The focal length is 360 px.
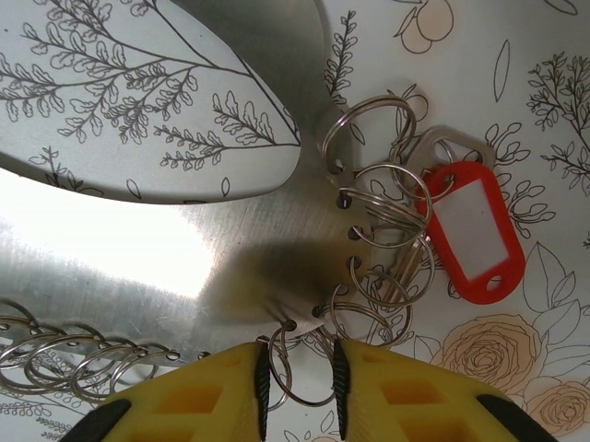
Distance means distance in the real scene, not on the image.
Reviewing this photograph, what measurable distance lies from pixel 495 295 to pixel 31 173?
13.4 cm

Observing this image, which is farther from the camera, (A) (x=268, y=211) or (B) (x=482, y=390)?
(A) (x=268, y=211)

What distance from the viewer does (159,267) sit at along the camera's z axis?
3.95 inches

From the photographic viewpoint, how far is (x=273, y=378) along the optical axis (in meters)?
0.12

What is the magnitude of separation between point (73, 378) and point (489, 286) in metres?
0.13

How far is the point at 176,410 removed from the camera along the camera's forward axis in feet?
0.22

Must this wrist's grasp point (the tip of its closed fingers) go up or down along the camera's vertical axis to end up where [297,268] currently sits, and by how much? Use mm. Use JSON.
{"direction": "up", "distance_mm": 22}

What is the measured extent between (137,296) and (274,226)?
0.148 ft

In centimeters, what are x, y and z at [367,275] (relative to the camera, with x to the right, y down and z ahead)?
(2.1, 1.6, 10.7)

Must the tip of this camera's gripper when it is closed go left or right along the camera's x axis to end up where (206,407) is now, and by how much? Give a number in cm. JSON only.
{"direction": "left", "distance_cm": 1.9}

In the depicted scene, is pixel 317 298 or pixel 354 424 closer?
pixel 354 424

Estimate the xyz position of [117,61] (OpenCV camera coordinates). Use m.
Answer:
(-0.042, -0.037, 0.083)

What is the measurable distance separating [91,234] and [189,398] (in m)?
0.05

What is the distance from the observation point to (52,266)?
9.9 cm

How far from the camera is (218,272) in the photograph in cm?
10.2

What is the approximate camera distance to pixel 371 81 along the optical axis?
0.09 metres

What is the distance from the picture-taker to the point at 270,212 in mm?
98

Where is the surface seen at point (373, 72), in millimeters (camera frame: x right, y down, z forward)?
(19, -36, 88)

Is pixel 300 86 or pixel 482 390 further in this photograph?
pixel 300 86

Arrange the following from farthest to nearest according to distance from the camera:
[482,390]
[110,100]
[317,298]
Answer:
[317,298] > [110,100] > [482,390]

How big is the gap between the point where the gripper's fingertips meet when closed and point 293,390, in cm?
3.5

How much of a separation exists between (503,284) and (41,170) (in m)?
0.13

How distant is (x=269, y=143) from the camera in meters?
0.09

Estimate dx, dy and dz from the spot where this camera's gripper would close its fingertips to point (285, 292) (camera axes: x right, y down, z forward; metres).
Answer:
(-0.005, -0.015, 0.012)

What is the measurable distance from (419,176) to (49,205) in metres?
0.10

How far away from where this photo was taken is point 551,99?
0.304 feet

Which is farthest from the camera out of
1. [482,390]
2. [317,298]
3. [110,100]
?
[317,298]
